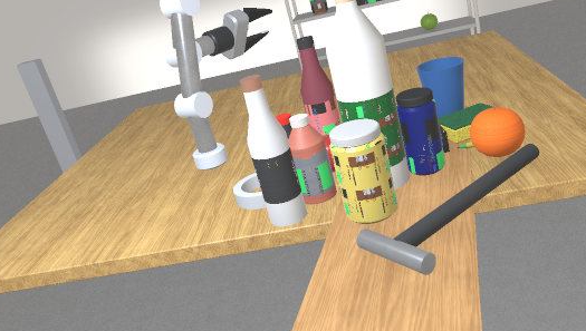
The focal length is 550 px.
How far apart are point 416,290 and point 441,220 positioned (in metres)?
0.12

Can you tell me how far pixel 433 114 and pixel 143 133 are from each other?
0.95m

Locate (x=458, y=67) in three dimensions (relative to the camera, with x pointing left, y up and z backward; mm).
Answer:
(-309, 184, -1023)

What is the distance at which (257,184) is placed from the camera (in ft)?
3.30

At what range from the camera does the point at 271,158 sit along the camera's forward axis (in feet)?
2.65

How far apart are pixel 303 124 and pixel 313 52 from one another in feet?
0.60

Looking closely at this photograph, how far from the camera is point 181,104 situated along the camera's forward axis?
1120 mm

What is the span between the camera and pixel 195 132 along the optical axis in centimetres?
114.0

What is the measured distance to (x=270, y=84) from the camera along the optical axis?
1.72 m

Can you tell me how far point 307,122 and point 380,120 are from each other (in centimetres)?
11.5

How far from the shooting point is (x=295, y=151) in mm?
862

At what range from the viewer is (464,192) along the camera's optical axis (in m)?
0.76

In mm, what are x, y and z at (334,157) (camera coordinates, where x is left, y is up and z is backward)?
(-58, 11, -771)

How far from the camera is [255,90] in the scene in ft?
2.57

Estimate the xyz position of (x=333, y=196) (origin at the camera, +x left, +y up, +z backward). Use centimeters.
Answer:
(-6.6, -5.0, -90.0)

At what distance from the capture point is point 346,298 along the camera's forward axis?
651 mm

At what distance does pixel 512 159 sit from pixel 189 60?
0.64m
